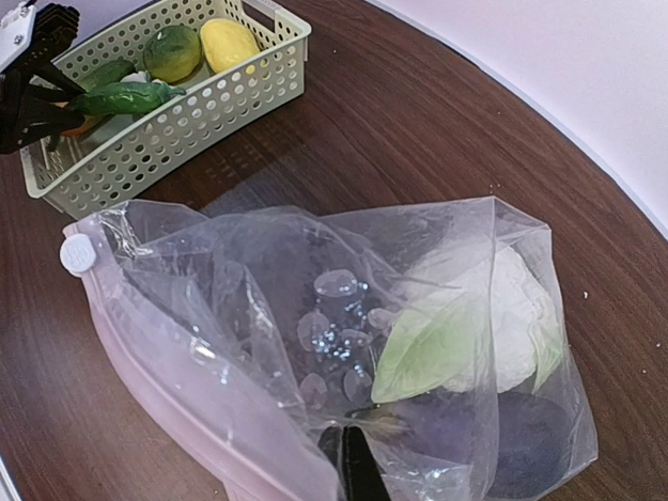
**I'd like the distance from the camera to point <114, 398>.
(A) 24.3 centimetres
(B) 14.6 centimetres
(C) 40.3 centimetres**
(A) 24.3 centimetres

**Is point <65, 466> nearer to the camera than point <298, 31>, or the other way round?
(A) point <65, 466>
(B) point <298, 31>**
(A) point <65, 466>

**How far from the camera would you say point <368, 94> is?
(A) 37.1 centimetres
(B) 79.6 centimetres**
(A) 37.1 centimetres

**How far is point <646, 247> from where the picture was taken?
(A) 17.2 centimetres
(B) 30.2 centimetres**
(B) 30.2 centimetres

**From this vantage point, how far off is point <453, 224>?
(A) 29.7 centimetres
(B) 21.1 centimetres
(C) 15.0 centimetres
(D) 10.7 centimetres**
(A) 29.7 centimetres

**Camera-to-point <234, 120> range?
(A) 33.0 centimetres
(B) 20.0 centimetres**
(A) 33.0 centimetres

